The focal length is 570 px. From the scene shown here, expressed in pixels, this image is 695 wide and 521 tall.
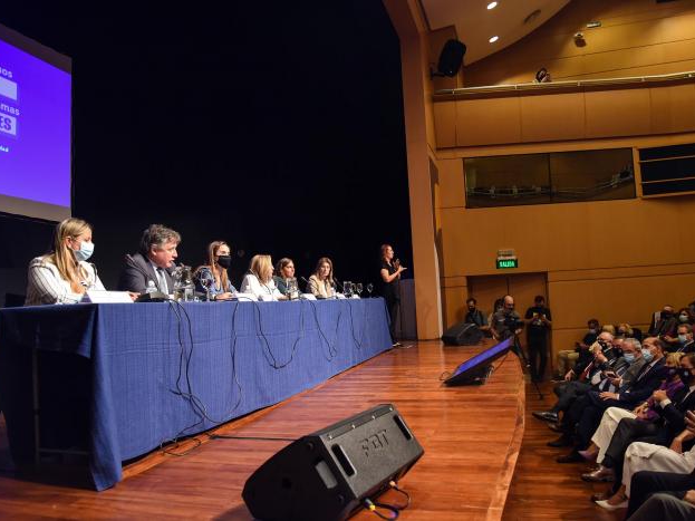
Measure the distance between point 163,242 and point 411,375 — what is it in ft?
6.68

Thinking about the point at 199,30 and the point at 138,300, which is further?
the point at 199,30

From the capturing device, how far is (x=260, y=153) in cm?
796

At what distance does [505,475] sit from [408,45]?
276 inches

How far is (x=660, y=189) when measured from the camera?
29.5 ft

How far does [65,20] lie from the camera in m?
6.13

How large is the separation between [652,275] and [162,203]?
24.4 ft

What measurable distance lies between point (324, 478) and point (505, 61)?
10.2 m

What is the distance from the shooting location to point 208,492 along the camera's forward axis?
6.30ft

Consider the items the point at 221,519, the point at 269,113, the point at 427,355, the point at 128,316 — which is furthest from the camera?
the point at 269,113

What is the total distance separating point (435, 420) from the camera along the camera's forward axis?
2762 mm

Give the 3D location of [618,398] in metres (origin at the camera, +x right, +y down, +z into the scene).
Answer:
(1.91, 0.97, 3.97)

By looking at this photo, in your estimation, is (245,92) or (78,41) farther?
(245,92)

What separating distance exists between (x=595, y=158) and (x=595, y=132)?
0.43 m

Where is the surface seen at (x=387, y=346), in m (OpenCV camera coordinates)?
(0.46, 0.99, 6.54)

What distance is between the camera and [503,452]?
2169 mm

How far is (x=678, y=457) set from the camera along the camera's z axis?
9.01 feet

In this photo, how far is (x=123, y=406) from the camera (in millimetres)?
2257

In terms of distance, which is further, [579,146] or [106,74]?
[579,146]

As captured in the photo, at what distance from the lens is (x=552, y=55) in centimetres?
1009

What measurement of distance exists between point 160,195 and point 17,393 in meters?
5.06

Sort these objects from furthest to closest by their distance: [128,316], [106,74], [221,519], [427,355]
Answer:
[106,74], [427,355], [128,316], [221,519]

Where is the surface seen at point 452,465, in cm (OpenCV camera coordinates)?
(38, 74, 204)
